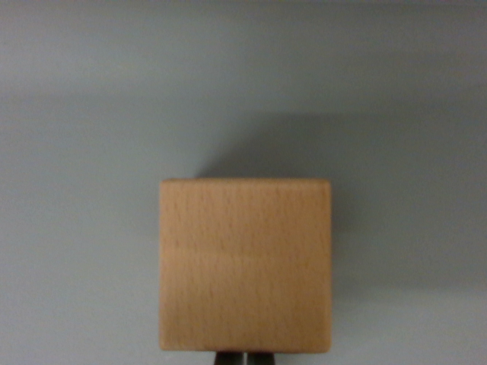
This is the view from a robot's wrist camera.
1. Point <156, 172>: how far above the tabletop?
0.0 centimeters
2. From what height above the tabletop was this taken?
15.9 centimeters
